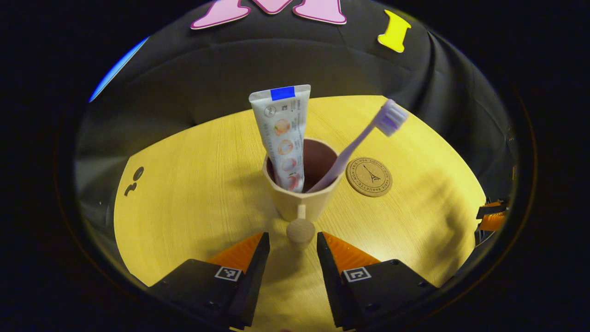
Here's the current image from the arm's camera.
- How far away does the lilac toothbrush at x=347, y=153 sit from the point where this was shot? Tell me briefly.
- Looks like 4.0 in.
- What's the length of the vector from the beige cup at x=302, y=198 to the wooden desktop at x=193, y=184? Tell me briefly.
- Somewhere around 8.7 in.
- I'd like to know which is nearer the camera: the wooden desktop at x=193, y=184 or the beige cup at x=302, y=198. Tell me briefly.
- The beige cup, by the look of it.
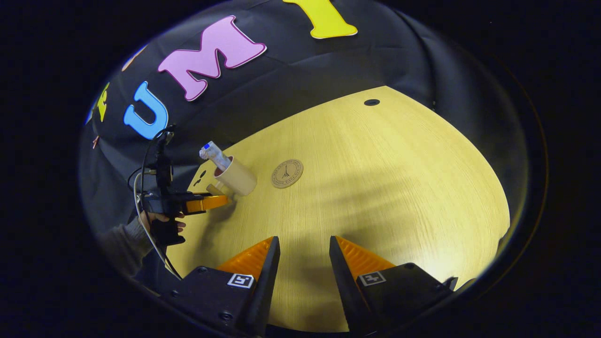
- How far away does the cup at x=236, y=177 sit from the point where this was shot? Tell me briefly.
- Looks like 13.3 in.
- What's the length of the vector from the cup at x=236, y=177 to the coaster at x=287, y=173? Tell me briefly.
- Somewhere around 4.9 in.
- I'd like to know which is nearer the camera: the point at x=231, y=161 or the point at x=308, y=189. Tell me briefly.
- The point at x=308, y=189, by the look of it.
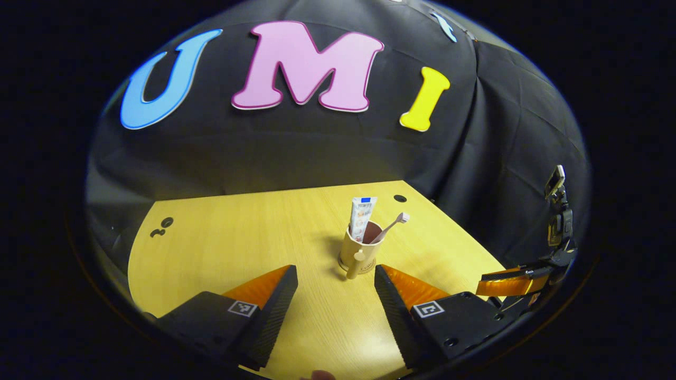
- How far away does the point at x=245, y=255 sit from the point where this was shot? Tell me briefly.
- Looks like 12.9 in.
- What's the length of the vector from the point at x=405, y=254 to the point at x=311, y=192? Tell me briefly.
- Somewhere around 14.9 in.
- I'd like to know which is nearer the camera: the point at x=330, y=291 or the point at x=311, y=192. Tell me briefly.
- The point at x=330, y=291, by the look of it.
